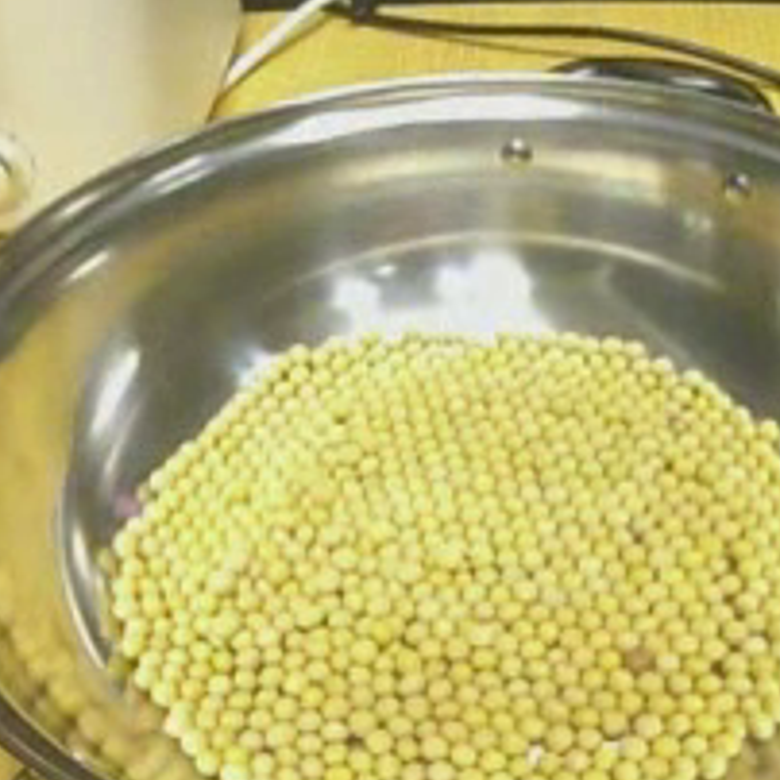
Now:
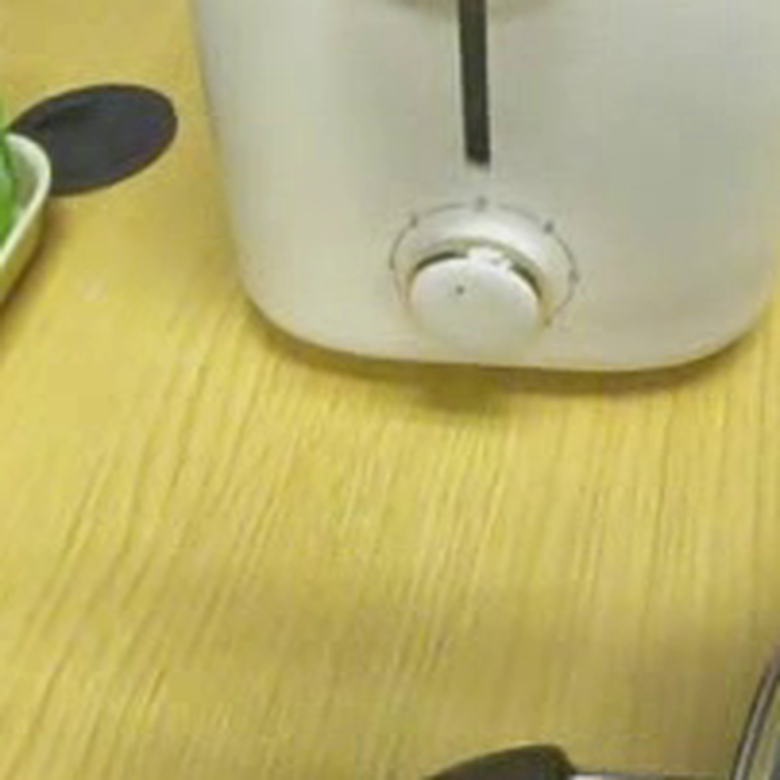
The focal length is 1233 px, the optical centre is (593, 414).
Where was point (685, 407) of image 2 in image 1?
hidden
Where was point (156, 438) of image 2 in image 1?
out of view
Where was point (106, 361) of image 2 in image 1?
out of view
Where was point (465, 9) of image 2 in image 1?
out of view
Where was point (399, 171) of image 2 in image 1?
out of view
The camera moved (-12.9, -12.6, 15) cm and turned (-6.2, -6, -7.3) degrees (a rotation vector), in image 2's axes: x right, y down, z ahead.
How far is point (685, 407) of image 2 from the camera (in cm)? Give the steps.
Match in image 1: hidden, so can't triangulate
Depth by eye ≈ 25.8 cm
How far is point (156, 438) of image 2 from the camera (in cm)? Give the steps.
Match in image 1: out of view, so can't triangulate
Depth by eye ≈ 24.5 cm
